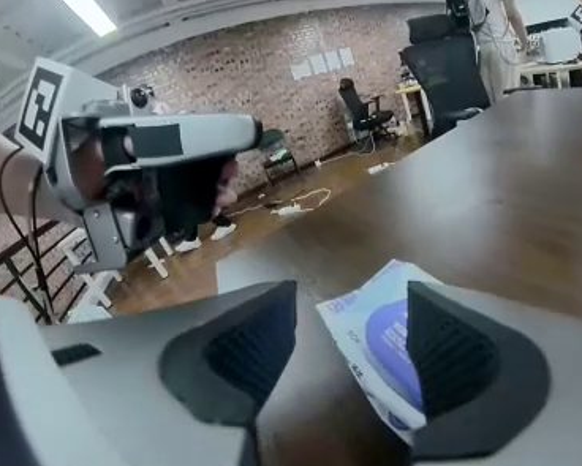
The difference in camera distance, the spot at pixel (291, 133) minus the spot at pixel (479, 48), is 2467 millimetres.
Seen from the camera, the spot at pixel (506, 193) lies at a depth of 242 millimetres.
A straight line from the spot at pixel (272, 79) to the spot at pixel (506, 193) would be 3543 millimetres long.
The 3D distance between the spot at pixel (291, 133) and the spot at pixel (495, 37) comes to 2906 millimetres.
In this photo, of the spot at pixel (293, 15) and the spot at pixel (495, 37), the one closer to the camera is the spot at pixel (495, 37).
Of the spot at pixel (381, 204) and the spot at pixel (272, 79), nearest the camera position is the spot at pixel (381, 204).
